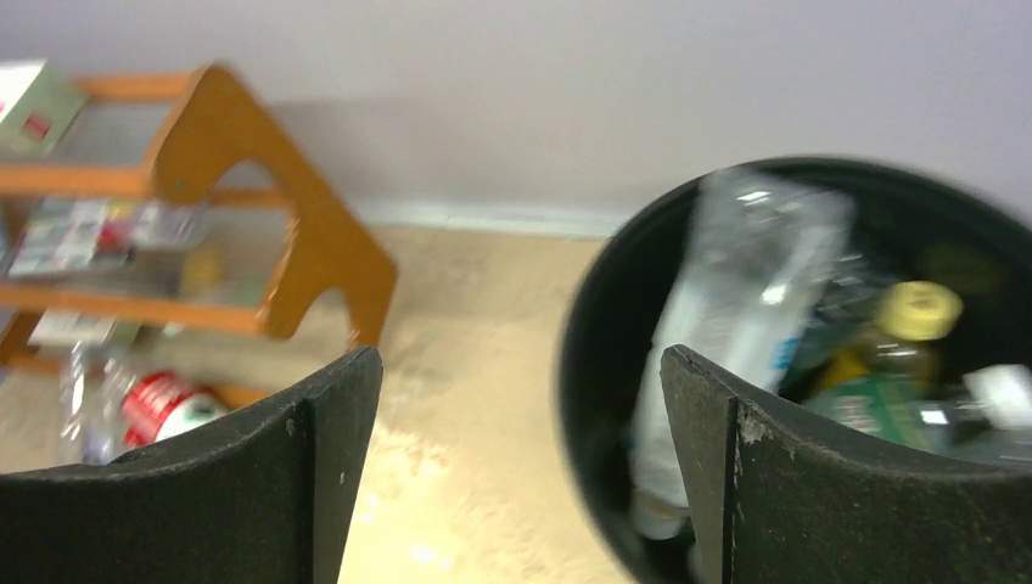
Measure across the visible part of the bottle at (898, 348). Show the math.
Real size: about 4.6 cm
Edges: (862, 328), (937, 371)
Size in the image = sqrt((937 - 862)^2 + (371 - 328)^2) = 86 px
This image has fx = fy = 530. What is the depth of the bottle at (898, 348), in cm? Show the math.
Depth = focal length * real size / size in the image = 530 * 4.6 / 86 = 28.3 cm
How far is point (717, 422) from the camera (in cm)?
10.6
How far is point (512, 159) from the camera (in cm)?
53.1
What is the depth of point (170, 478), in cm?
6.2
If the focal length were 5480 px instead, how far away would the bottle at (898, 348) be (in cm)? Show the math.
Depth = focal length * real size / size in the image = 5480 * 4.6 / 86 = 293.1 cm
